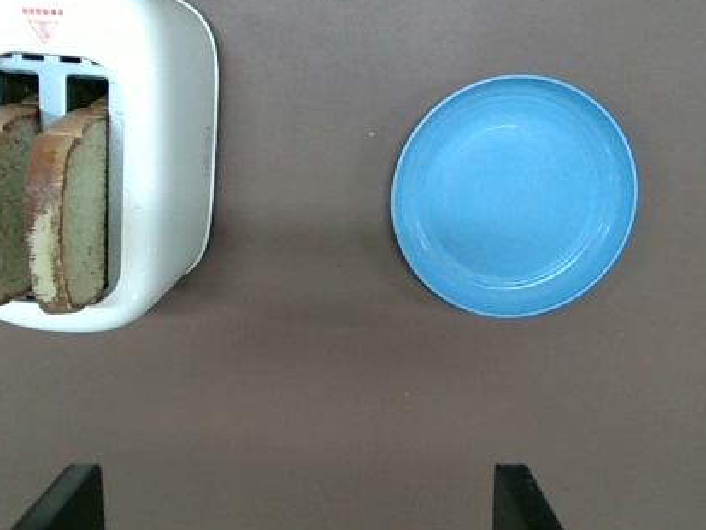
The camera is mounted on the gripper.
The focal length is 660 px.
Which way — left or right — should the gripper slide to avoid the blue plate @ (513, 202)?
=> left
I need the gripper to get away from the blue plate @ (513, 202). In the image, should it go down or up?
=> down
Is advancing the gripper 170 millimeters enough to take its fingertips past the blue plate @ (513, 202)?
=> no
